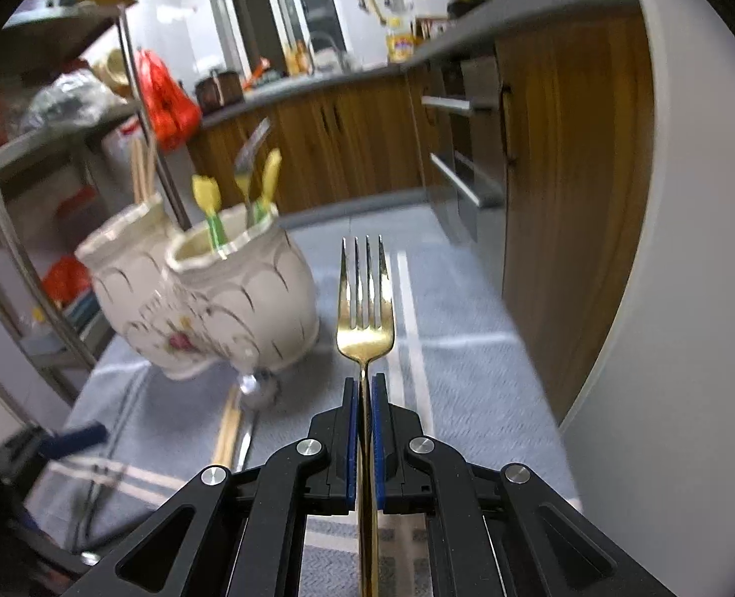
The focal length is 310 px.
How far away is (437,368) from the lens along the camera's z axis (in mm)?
182

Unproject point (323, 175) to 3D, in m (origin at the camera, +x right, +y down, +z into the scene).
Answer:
(-0.231, -0.645, 1.520)

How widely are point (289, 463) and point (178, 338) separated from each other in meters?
0.162

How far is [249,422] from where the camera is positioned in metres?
0.177

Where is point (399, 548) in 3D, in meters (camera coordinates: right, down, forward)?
(0.015, 0.112, 0.104)

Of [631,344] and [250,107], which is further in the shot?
[250,107]

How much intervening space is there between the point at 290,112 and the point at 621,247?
1514mm

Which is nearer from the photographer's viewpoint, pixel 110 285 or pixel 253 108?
pixel 110 285

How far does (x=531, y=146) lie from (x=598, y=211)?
17.8 centimetres

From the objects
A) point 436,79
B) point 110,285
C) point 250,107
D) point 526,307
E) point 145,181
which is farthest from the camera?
point 250,107

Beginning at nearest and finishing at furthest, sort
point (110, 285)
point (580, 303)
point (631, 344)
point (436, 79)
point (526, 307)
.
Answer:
point (631, 344) < point (110, 285) < point (580, 303) < point (526, 307) < point (436, 79)

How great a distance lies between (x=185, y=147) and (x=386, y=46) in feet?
4.386

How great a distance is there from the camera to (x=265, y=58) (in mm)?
1563

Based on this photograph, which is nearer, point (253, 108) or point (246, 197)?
point (246, 197)

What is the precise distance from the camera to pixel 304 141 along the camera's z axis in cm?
139.7

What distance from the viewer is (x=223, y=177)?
147.5cm

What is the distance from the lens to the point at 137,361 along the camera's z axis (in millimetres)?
247

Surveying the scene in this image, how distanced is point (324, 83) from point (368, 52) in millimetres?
616

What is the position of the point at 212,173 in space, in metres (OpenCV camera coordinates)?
(-0.850, -0.700, 1.453)

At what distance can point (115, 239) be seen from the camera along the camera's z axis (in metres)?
0.144

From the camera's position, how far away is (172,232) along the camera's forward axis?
0.186 m

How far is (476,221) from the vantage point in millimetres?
789

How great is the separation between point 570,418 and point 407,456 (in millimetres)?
219
